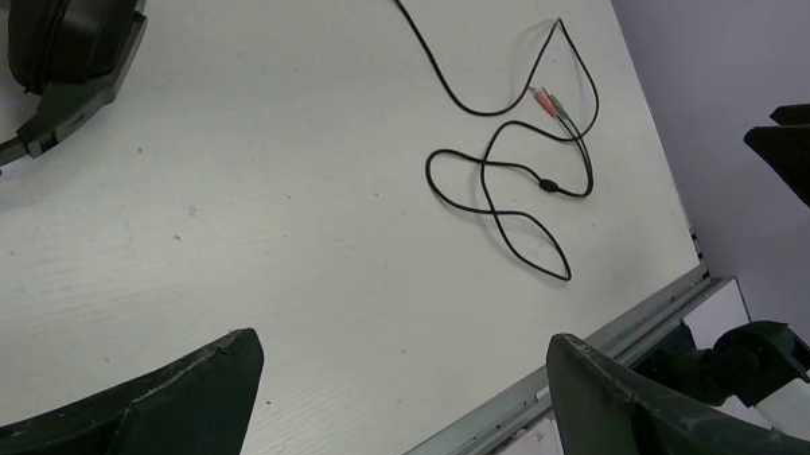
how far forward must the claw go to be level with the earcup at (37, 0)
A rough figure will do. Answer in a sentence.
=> Measured along the approach axis, the fingertips are short of the earcup at (37, 0) by 6 inches.
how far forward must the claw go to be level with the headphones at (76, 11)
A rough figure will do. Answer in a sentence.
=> Measured along the approach axis, the fingertips are short of the headphones at (76, 11) by 6 inches.
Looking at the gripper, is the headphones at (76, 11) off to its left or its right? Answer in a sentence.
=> For alignment with the headphones at (76, 11), the direction of travel is left.
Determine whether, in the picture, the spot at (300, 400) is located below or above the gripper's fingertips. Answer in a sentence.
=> In the picture, the spot at (300, 400) is below the gripper's fingertips.
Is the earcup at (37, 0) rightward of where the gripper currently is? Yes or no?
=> No.
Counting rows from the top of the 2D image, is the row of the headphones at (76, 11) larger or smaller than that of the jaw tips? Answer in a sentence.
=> The row number is smaller for the headphones at (76, 11).
